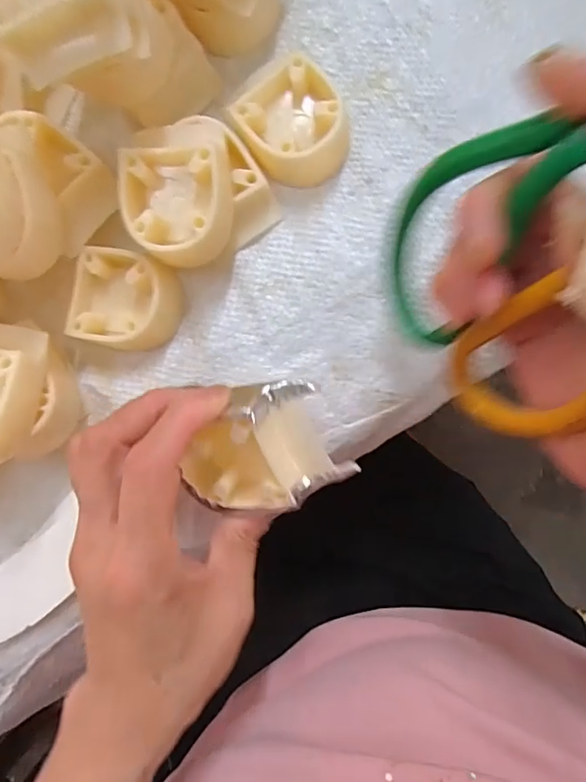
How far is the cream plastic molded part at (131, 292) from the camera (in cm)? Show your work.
Opposite edges: (69, 302), (184, 302)
Actual span: about 5.6 cm
Apparent span = 184 - 69 = 115 px
Focal length: about 520 px
Distance from the camera = focal length * actual span / apparent span = 520 * 5.6 / 115 = 25.3 cm
